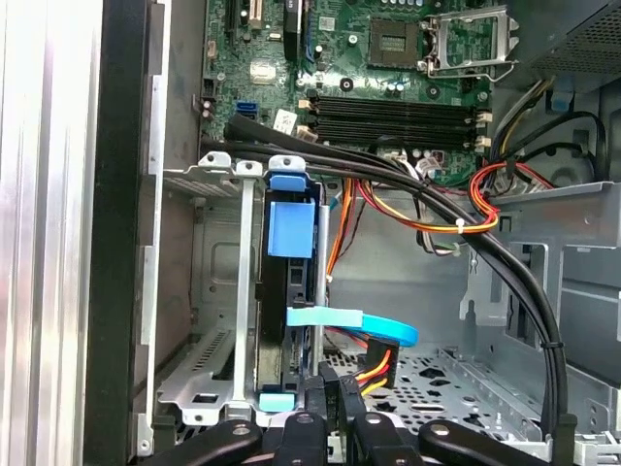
Looking at this photo, what's the depth of the disk @ (288, 292)? Reply in plain English.
Its depth is about 18.9 centimetres.
Looking at this photo, what's the depth of the spot at (114, 359)? Reply in plain English.
Its depth is about 16.4 centimetres.
Looking at this photo, what's the depth of the spot at (560, 354)? Reply in plain English.
Its depth is about 20.9 centimetres.
Looking at this photo, what's the depth of the spot at (295, 276)? Reply in plain English.
Its depth is about 18.9 centimetres.
Looking at this photo, what's the depth of the spot at (287, 425)? Reply in plain English.
Its depth is about 10.6 centimetres.
